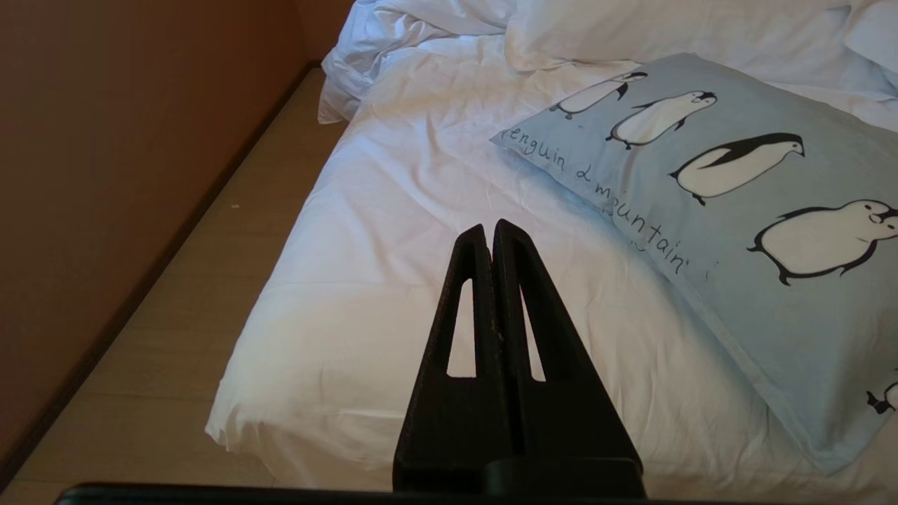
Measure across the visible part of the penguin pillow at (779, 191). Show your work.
Actual size ≈ 26.2 cm
Edges: (680, 291), (854, 117)
Size in pixels = sqrt((854 - 680)^2 + (291 - 117)^2) = 246 px
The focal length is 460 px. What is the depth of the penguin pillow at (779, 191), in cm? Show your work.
Depth = focal length * actual size / size in pixels = 460 * 26.2 / 246 = 49.0 cm
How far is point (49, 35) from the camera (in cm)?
104.3
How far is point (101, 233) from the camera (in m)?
1.183
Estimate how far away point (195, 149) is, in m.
1.553
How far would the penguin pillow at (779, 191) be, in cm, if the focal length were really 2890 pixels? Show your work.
Depth = focal length * actual size / size in pixels = 2890 * 26.2 / 246 = 307.8 cm
